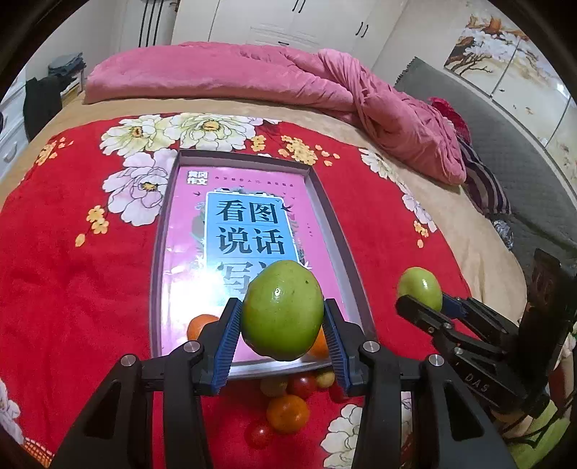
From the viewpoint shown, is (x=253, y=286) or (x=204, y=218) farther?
(x=204, y=218)

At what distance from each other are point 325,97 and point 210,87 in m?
0.38

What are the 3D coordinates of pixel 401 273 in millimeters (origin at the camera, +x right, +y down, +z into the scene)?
(195, 44, 334)

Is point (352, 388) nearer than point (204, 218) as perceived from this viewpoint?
Yes

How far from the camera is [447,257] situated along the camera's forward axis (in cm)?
39.4

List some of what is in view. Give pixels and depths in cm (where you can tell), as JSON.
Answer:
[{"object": "orange", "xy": [287, 413], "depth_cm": 16.2}, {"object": "green mango", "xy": [282, 311], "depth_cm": 9.8}, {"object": "grey tray", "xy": [326, 213], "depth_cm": 33.2}, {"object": "rumpled pink duvet", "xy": [325, 83], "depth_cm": 61.7}, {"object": "red flowered blanket", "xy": [72, 289]}]

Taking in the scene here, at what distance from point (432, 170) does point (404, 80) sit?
1.66 meters

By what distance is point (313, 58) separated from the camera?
2.566 ft

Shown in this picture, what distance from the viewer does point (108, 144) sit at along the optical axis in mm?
277

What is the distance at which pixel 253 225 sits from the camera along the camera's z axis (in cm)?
29.4

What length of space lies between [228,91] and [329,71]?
532 millimetres

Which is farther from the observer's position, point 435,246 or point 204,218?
point 435,246

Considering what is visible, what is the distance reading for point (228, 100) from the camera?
0.54 m

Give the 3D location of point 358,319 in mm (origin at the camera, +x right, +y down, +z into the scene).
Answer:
(90, 88, 251)

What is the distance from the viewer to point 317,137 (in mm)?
481

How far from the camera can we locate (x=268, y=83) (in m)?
0.54

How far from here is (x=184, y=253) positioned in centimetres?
23.6

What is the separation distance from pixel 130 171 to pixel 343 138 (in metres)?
0.56
